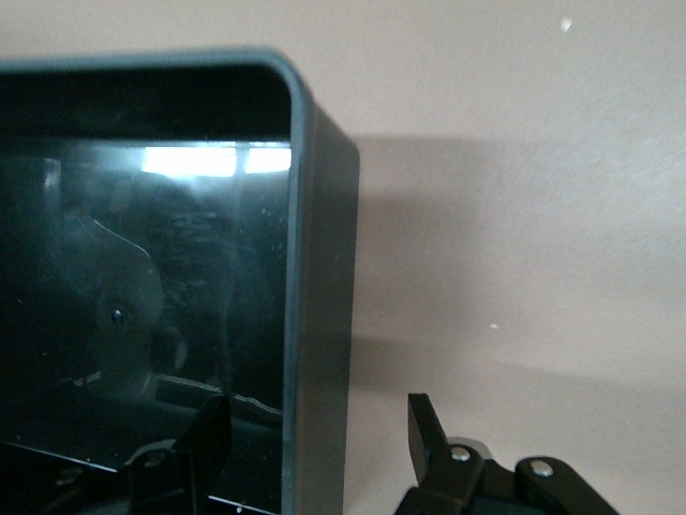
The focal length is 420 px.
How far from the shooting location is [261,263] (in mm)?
233

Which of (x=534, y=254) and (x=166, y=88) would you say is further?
(x=534, y=254)

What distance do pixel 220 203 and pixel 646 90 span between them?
210 millimetres

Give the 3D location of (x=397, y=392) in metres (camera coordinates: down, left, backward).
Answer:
(0.071, -0.027, -0.221)

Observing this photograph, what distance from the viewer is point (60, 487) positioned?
0.323 feet

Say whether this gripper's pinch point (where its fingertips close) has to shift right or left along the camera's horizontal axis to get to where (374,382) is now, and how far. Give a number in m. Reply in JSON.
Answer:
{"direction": "right", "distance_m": 0.026}

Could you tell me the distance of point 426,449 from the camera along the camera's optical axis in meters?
0.118

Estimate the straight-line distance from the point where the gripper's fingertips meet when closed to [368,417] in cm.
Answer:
7.3

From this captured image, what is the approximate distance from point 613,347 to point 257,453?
0.201m

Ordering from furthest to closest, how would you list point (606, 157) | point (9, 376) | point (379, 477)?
point (9, 376), point (379, 477), point (606, 157)

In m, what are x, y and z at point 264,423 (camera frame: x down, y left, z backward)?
(0.097, 0.048, -0.245)

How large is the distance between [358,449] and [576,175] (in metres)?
0.179

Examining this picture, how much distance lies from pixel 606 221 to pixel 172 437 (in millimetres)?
276

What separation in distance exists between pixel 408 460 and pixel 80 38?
1.017ft

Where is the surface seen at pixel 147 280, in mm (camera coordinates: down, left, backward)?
(13, 122, -254)

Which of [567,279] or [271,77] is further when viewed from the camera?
[567,279]

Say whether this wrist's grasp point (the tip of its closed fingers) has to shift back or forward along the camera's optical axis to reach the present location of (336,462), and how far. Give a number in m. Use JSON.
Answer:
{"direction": "forward", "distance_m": 0.041}

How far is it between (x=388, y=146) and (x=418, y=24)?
0.188ft

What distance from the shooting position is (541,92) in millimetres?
183

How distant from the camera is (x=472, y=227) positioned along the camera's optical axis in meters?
0.199

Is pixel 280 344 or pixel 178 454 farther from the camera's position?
pixel 280 344

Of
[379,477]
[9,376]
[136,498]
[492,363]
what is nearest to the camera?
[136,498]

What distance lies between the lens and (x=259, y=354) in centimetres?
24.0

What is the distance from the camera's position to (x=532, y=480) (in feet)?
0.319

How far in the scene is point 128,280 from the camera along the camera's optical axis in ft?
0.848

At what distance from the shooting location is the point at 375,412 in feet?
0.741

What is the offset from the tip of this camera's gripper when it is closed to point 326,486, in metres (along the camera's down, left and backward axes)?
(0.041, -0.002, -0.020)
